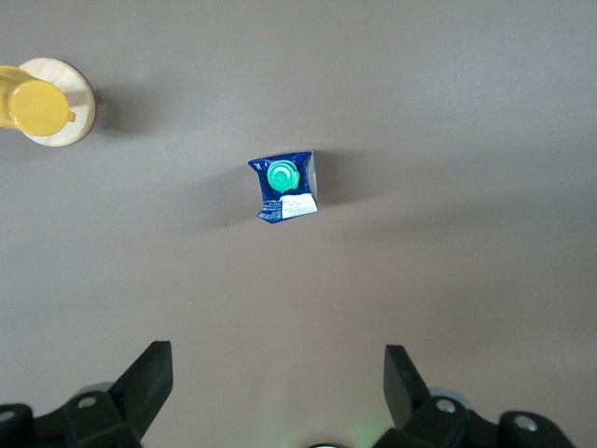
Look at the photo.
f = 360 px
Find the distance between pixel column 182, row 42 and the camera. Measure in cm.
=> 54.3
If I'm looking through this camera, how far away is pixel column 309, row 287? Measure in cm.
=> 61.9
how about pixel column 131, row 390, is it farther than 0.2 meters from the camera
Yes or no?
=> no
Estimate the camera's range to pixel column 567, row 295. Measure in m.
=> 0.615
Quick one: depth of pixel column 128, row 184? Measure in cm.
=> 58.8
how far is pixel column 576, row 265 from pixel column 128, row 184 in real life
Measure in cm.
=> 75.9
